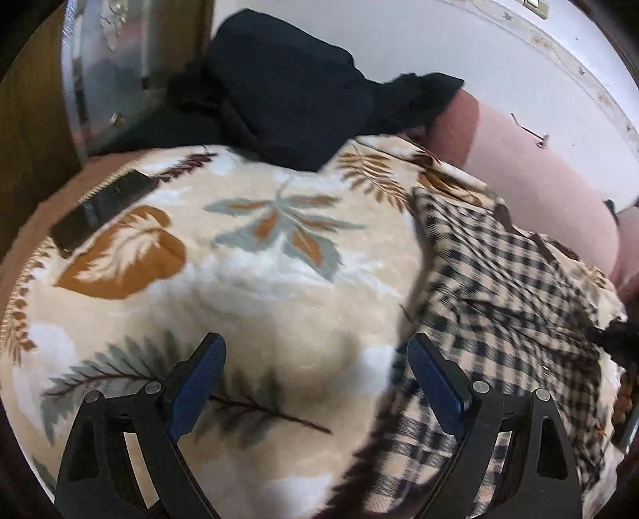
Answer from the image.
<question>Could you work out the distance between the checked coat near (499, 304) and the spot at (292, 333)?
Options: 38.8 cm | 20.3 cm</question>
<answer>20.3 cm</answer>
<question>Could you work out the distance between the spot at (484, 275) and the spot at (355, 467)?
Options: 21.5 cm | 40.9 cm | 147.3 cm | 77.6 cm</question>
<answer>21.5 cm</answer>
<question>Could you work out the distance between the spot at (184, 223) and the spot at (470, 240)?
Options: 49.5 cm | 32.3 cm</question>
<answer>32.3 cm</answer>
